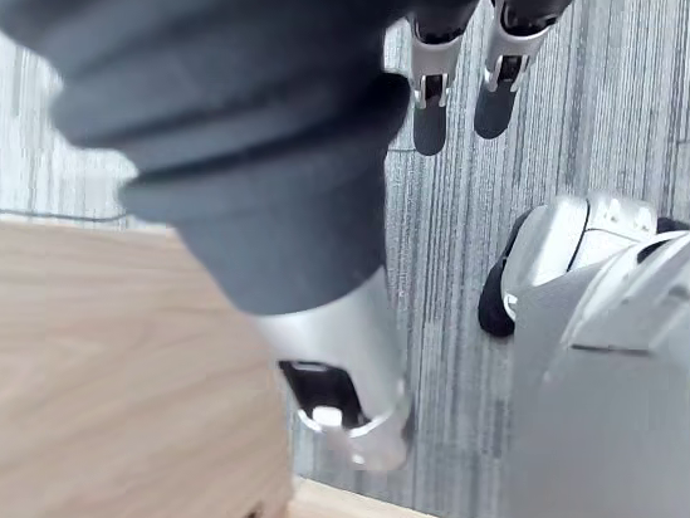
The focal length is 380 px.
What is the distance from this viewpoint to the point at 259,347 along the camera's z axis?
59.3 cm

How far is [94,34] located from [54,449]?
1.326ft

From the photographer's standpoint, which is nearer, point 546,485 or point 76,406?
point 546,485

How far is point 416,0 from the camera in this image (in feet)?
0.190

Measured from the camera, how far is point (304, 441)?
0.676 meters

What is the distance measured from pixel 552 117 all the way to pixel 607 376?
528 mm

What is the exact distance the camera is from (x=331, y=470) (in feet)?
2.160

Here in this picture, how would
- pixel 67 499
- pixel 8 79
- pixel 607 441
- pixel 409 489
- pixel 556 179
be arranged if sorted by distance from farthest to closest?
pixel 8 79 → pixel 409 489 → pixel 556 179 → pixel 67 499 → pixel 607 441

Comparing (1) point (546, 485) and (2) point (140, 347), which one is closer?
(1) point (546, 485)

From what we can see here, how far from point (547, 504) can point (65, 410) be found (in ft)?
1.256

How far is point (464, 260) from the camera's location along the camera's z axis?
1.889 ft

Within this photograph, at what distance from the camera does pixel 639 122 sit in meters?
0.493

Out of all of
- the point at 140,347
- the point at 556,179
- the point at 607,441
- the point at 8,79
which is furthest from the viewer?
the point at 8,79

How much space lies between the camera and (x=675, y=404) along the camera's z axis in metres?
0.085

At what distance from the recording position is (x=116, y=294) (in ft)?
1.288

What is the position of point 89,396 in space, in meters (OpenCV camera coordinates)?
(-0.237, 0.128, 0.358)

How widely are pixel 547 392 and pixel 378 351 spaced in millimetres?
98

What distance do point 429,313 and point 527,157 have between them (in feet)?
0.892

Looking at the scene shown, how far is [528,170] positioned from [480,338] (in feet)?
0.844

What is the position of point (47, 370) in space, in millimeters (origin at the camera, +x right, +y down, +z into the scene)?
(-253, 95, 329)

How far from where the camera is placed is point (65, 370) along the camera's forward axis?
0.342 meters

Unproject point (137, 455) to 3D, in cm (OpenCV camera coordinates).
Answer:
(-21.2, 20.1, 39.2)
